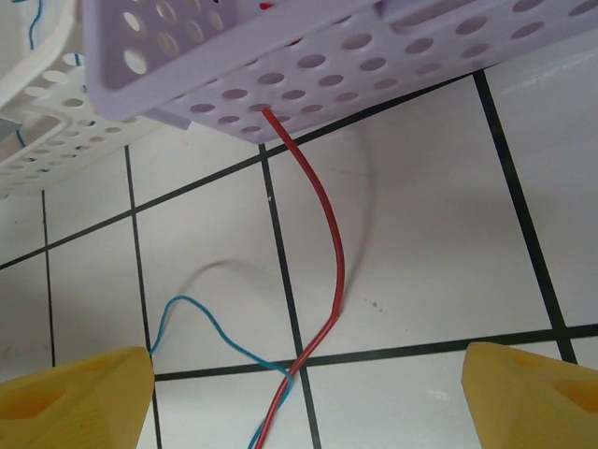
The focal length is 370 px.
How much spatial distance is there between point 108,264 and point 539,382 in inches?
9.34

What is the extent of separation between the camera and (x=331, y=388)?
15.8 centimetres

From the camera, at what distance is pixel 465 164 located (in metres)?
0.139

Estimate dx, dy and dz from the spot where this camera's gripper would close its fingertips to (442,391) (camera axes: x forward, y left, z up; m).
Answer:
(0.044, -0.052, -0.026)

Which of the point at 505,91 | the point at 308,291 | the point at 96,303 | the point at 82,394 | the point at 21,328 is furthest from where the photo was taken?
the point at 21,328

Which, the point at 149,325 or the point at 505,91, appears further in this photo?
the point at 149,325

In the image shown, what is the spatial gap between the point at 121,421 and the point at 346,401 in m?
0.099

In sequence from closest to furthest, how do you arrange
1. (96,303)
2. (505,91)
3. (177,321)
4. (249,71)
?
1. (249,71)
2. (505,91)
3. (177,321)
4. (96,303)

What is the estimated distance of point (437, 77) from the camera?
0.449 ft

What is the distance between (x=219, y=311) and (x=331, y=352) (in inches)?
2.52

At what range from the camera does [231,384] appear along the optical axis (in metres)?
0.183

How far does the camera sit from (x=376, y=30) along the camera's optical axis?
100 mm

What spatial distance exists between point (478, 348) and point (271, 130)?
0.120 m

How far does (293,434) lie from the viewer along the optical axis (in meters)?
0.164

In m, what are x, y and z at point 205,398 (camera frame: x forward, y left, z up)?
(0.190, 0.049, -0.088)

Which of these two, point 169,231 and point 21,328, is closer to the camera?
point 169,231

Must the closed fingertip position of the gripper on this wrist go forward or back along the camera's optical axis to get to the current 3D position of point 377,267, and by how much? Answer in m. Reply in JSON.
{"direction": "forward", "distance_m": 0.059}

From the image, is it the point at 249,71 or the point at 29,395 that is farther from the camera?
the point at 249,71

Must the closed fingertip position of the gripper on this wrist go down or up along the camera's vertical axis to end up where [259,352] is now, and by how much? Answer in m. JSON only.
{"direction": "down", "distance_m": 0.025}

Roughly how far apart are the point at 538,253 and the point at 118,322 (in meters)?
0.225

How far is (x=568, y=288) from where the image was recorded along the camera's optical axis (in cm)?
12.1

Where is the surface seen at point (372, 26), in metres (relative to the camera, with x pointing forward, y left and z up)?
(0.098, -0.020, 0.054)

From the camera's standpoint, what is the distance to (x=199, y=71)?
9.6cm

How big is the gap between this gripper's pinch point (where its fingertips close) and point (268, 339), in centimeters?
8.5

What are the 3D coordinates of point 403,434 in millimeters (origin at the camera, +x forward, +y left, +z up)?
(142, -41, -80)

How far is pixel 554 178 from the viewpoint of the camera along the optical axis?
0.125 meters

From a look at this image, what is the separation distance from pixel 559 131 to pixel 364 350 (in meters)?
0.107
